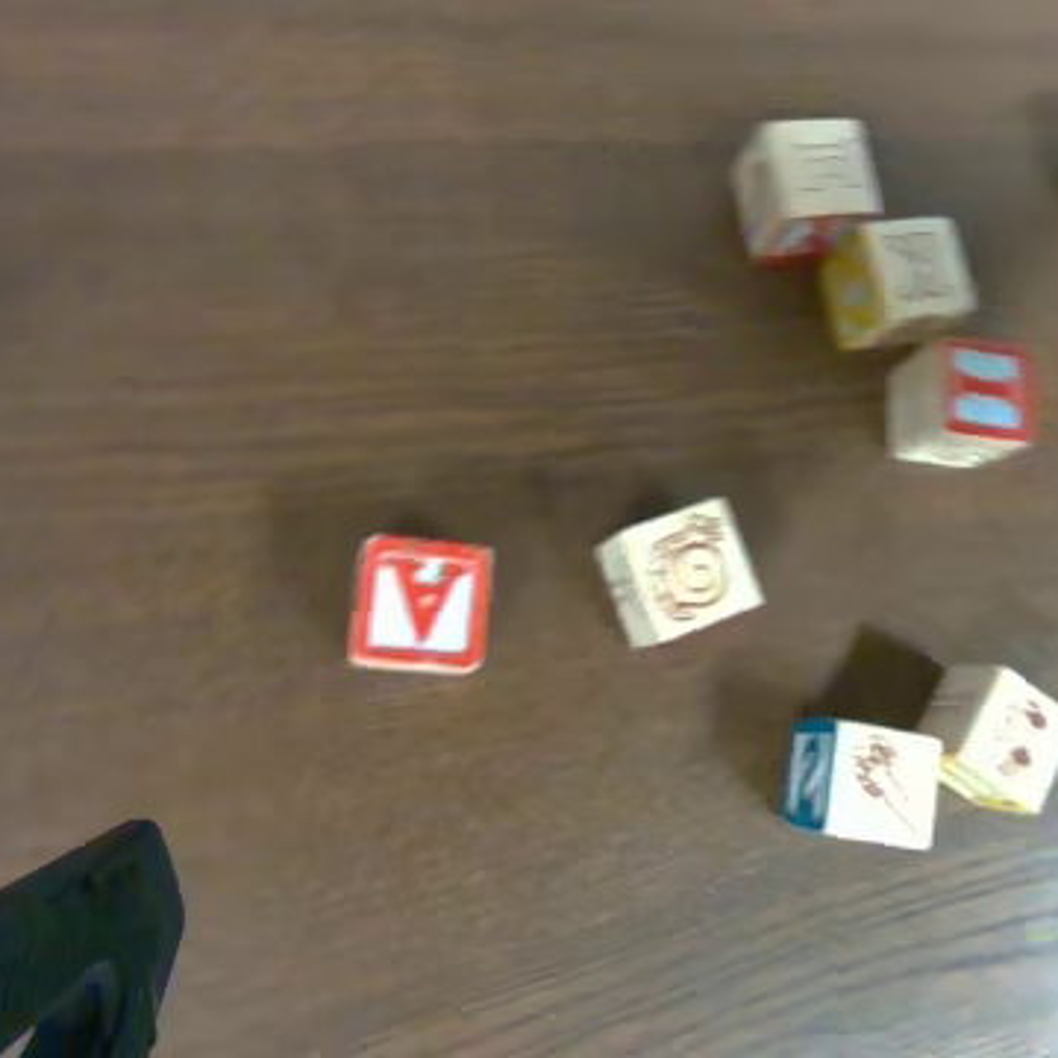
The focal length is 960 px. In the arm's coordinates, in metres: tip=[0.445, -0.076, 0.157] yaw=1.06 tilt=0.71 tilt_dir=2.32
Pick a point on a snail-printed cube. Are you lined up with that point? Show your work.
Snail-printed cube: at (680, 571)
Spot straight below the gripper: (486, 784)
Offset right in the image ≈ 0.044 m
Offset up in the image ≈ 0.054 m
Image right, in the arm's axes = (cos(yaw), sin(yaw)) = (cos(1.06), sin(1.06)) = (0.489, 0.872)
Image up, in the arm's axes = (-sin(yaw), cos(yaw)) = (-0.872, 0.489)
Move = offset right × image right + offset up × image up = 0.044 × (0.489, 0.872) + 0.054 × (-0.872, 0.489) = (-0.026, 0.065) m
Goal = tip + move = (0.445, -0.076) + (-0.026, 0.065) = (0.419, -0.011) m
Length of the move = √((-0.026)² + 0.065²) = 0.070 m
Lined up (within 0.02 m)? 0.070 ≥ 0.02, so no
